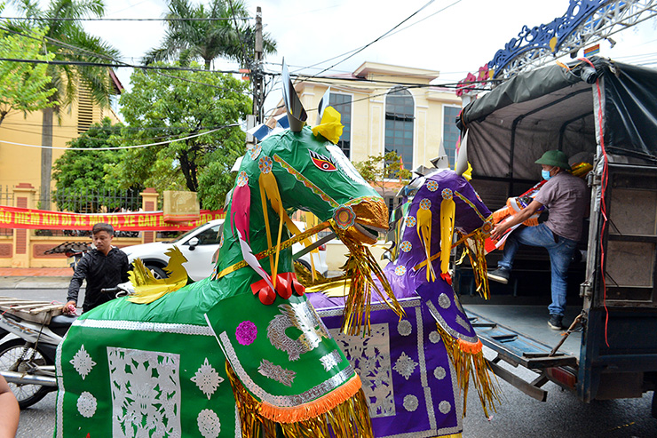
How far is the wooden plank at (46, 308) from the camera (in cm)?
338.1
